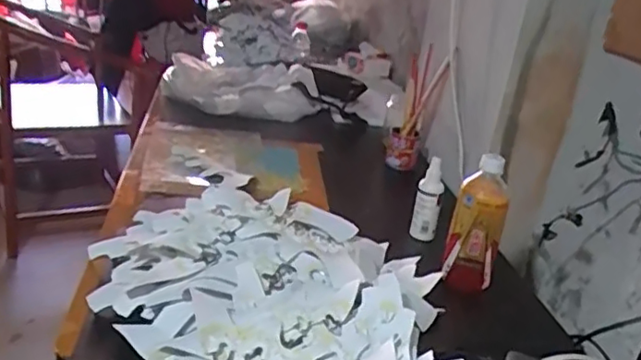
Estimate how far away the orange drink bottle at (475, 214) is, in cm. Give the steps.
Opposite edges: (494, 153), (461, 292)
True span ~ 19.1 cm
Apparent span = sqrt((494 - 461)**2 + (292 - 153)**2) = 143 px
Focal length ~ 620 px
Depth = focal length * true span / apparent span = 620 * 19.1 / 143 = 82.8 cm
